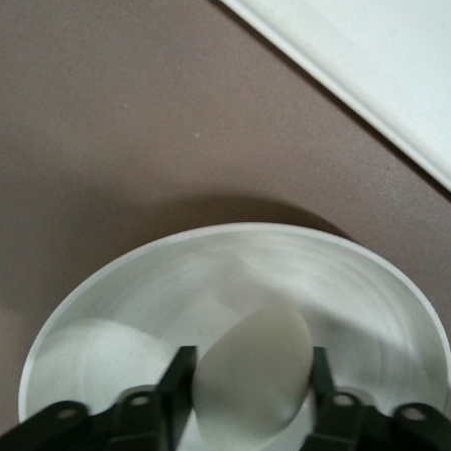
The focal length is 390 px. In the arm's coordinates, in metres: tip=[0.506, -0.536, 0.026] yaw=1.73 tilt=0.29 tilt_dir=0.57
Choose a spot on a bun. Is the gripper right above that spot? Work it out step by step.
Bun: pixel (252, 387)
Where the gripper would land: (251, 383)
Offset right in the picture ≈ 0.000 m
Offset up in the picture ≈ 0.018 m
Picture right, in the arm's axes = (cos(yaw), sin(yaw)) = (cos(1.73), sin(1.73)) = (-0.159, 0.987)
Picture up, in the arm's axes = (-sin(yaw), cos(yaw)) = (-0.987, -0.159)
Move = offset right × picture right + offset up × picture up = 0.000 × (-0.159, 0.987) + 0.018 × (-0.987, -0.159) = (-0.018, -0.003) m
Target = tip + move = (0.506, -0.536) + (-0.018, -0.003) = (0.488, -0.539) m
Length of the move = √((-0.018)² + (-0.003)²) = 0.018 m
Lined up (within 0.02 m)? 0.018 < 0.02, so yes
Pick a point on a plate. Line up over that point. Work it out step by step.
Plate: pixel (373, 292)
Where the gripper would land: (251, 383)
Offset right in the picture ≈ 0.056 m
Offset up in the picture ≈ 0.032 m
Picture right, in the arm's axes = (cos(yaw), sin(yaw)) = (cos(1.73), sin(1.73)) = (-0.159, 0.987)
Picture up, in the arm's axes = (-sin(yaw), cos(yaw)) = (-0.987, -0.159)
Move = offset right × picture right + offset up × picture up = 0.056 × (-0.159, 0.987) + 0.032 × (-0.987, -0.159) = (-0.040, 0.050) m
Target = tip + move = (0.506, -0.536) + (-0.040, 0.050) = (0.466, -0.486) m
Length of the move = √((-0.040)² + 0.050²) = 0.064 m
Already lined up (within 0.02 m)? 0.064 ≥ 0.02, so no
